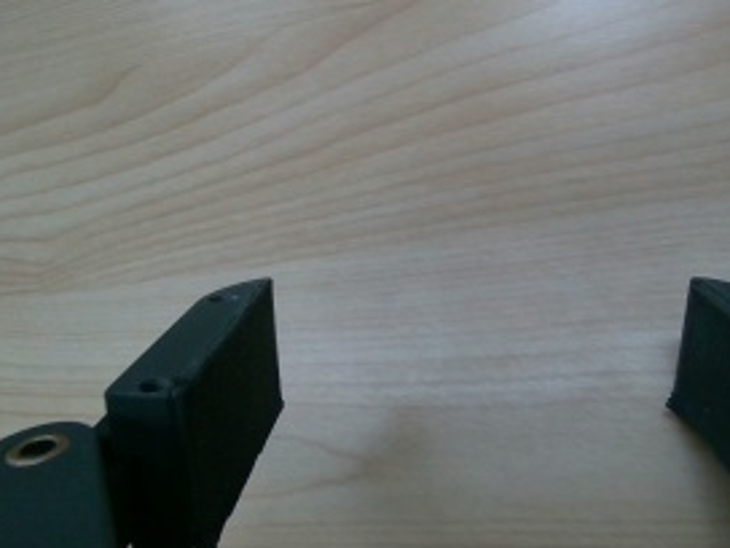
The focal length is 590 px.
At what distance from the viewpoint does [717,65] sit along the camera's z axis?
125 millimetres

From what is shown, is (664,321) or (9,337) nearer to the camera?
(664,321)

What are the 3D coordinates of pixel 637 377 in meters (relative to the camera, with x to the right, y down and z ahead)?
(0.051, 0.019, 0.104)

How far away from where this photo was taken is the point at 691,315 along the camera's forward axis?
0.08m

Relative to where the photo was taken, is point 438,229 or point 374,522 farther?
point 438,229

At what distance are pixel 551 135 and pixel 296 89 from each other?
79mm

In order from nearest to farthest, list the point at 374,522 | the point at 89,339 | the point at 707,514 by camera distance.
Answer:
the point at 707,514
the point at 374,522
the point at 89,339

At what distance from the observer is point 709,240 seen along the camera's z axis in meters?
0.11

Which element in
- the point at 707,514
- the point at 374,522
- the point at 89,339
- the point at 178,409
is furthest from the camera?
the point at 89,339

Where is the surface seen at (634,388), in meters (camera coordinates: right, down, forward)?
(0.050, 0.021, 0.104)

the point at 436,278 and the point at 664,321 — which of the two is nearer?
the point at 664,321

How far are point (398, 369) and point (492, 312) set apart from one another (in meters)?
0.02

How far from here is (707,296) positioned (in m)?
0.08

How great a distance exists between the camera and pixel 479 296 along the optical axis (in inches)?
4.90

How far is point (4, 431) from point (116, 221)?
0.06m

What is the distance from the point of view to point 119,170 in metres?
0.19

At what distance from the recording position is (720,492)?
91mm

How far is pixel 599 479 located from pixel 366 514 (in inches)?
1.77

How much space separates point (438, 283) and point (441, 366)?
1.9 cm

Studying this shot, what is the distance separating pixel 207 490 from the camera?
74mm

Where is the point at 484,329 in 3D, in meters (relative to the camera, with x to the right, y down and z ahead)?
(0.025, 0.012, 0.121)

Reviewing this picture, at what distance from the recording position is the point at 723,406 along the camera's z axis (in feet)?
0.24
